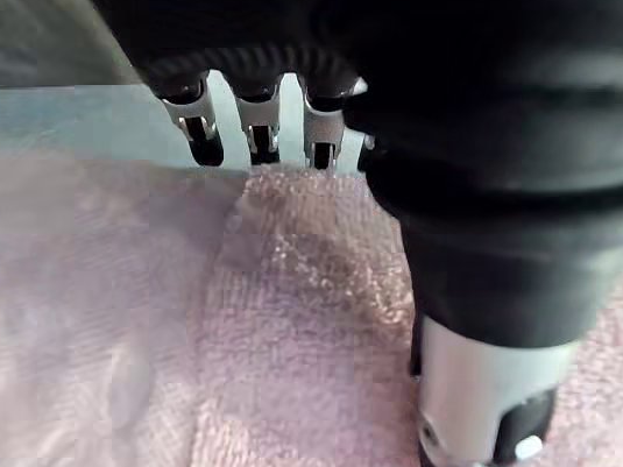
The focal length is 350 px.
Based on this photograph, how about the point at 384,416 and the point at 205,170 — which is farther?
the point at 205,170

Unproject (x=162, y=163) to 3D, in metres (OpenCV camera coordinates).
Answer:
(-0.066, -0.031, 0.155)

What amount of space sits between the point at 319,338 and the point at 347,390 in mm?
15

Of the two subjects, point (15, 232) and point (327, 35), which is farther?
point (15, 232)

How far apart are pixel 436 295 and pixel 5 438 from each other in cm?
10.7

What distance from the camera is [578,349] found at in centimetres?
10.3

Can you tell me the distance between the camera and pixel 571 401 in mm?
99

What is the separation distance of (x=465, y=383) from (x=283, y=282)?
0.175 ft

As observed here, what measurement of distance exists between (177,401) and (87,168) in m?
0.088

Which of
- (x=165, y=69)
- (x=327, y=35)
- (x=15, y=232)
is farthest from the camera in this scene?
(x=15, y=232)

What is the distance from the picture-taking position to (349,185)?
12.1cm

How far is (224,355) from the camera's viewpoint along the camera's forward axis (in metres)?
0.096

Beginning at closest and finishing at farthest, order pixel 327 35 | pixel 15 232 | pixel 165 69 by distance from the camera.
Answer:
pixel 327 35 < pixel 165 69 < pixel 15 232

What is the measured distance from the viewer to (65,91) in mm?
162

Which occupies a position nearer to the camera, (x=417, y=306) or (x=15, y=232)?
(x=417, y=306)

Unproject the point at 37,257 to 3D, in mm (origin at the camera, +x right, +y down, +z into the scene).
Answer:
(-84, 8, 109)

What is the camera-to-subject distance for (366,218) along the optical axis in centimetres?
11.2

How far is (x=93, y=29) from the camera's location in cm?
13.5

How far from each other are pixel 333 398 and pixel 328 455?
0.014 meters

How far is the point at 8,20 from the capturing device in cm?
12.6

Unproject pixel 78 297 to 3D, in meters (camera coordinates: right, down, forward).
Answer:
(-0.069, 0.019, 0.104)

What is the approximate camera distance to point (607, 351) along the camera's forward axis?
10.3 cm
